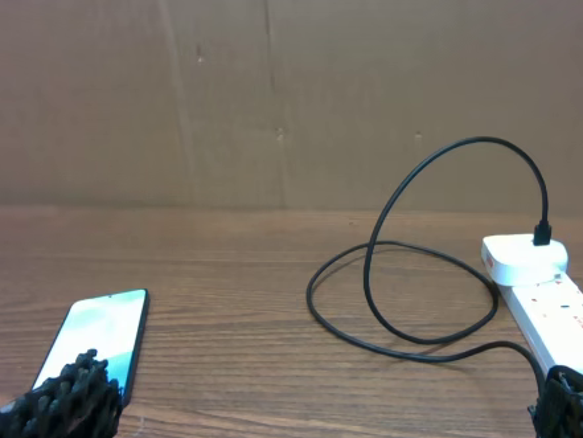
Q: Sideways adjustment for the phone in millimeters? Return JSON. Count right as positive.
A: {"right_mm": -216}
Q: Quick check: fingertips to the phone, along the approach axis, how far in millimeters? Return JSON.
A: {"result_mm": 247}
